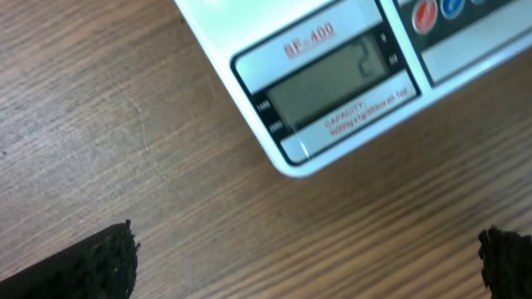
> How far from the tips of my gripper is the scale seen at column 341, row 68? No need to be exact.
85 millimetres
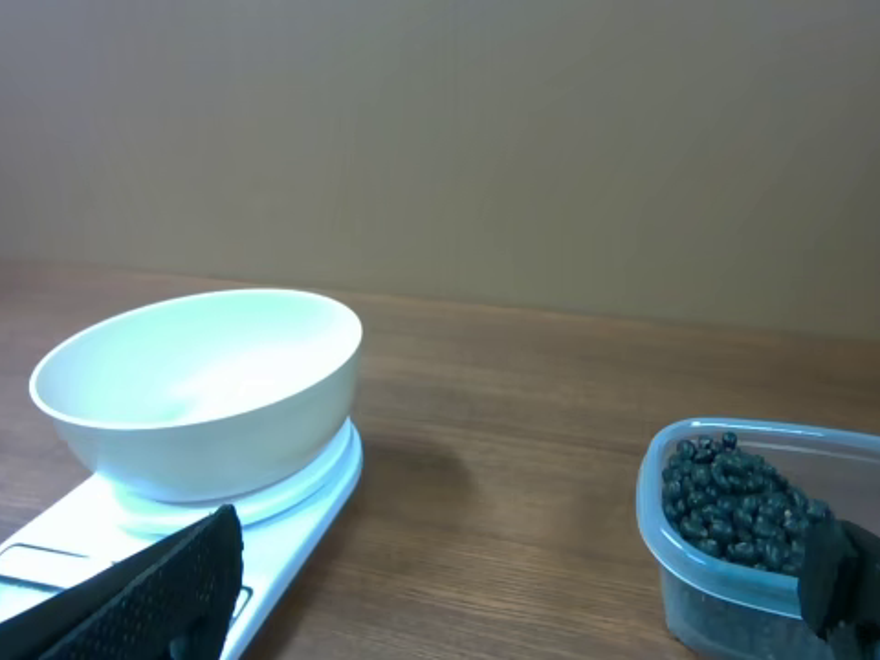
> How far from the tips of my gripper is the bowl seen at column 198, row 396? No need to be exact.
368 millimetres
